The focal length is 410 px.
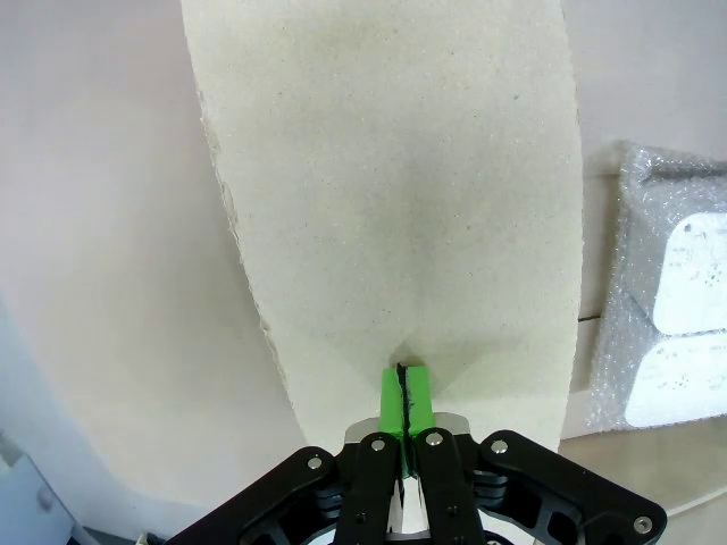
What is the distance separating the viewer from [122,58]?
0.21 meters

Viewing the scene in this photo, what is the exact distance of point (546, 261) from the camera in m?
0.13

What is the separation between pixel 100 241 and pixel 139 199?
56 millimetres

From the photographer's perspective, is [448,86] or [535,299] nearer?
[448,86]

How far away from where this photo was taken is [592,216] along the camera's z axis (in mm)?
218

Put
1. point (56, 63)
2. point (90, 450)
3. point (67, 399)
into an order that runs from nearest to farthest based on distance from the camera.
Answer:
point (56, 63) < point (67, 399) < point (90, 450)

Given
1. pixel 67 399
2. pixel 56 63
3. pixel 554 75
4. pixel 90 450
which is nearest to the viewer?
pixel 554 75

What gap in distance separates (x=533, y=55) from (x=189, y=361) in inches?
12.11

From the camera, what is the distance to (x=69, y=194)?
25.3cm

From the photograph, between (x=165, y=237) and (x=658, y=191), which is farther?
(x=165, y=237)

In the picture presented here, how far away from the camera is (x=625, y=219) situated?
214 millimetres

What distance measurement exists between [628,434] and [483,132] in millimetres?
314

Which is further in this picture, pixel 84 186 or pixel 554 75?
pixel 84 186

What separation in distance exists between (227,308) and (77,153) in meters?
0.16

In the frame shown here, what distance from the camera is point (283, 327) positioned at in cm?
14.9

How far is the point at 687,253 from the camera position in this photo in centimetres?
15.7

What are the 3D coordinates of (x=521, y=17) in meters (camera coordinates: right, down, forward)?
(0.047, -0.076, 0.097)

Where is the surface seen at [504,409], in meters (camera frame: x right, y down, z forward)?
(0.059, 0.054, 0.156)

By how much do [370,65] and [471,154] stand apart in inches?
1.61

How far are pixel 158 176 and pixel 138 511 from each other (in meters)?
0.49

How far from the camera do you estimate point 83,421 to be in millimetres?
378

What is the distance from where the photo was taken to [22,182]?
25.4 cm

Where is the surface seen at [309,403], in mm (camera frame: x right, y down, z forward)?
(-21, 52, 164)
